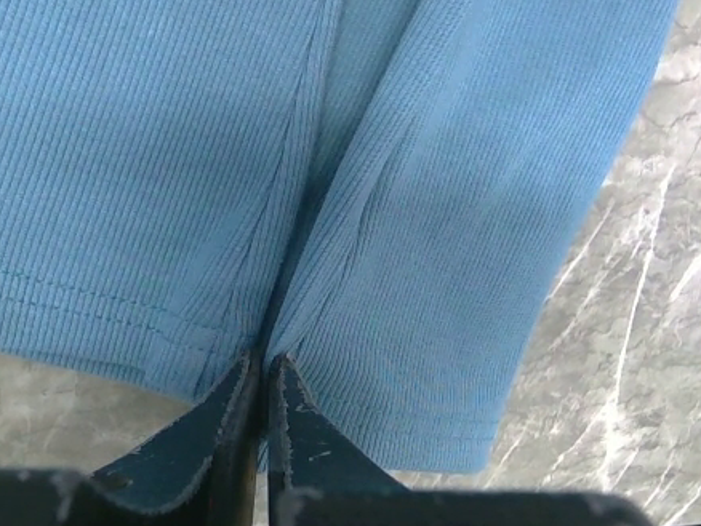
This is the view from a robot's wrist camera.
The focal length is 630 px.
Along the gripper's pointing direction, the ribbed cloth located at column 77, row 114 lies ahead of the fingertips by 1.2 in.
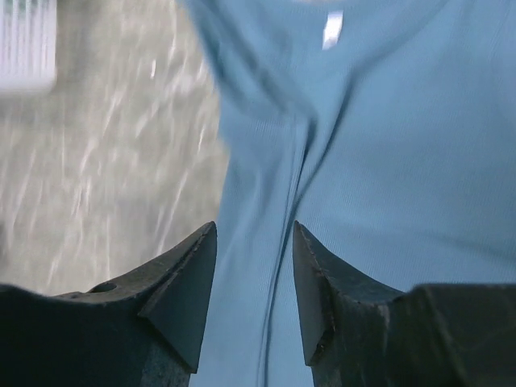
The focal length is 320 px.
Along the gripper's pointing direction, the cloth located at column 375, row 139 lies ahead of the fingertips by 3.7 in.
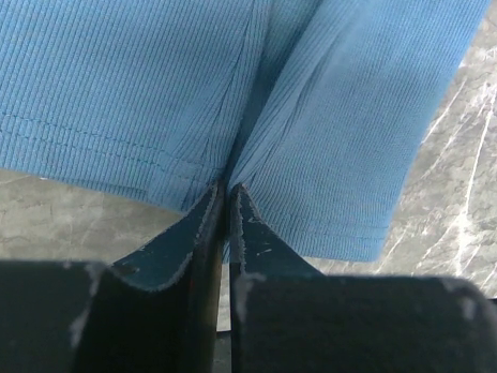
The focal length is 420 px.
Along the gripper's pointing direction, the ribbed cloth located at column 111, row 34 lies ahead of the fingertips by 1.0 in.
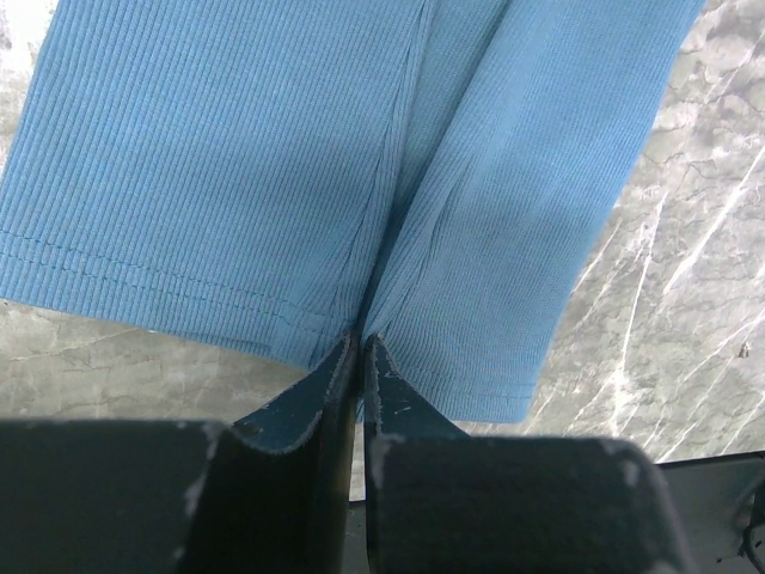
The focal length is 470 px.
Along the gripper's pointing direction, the ribbed cloth located at column 216, row 160 lies ahead of the fingertips by 1.1 in.
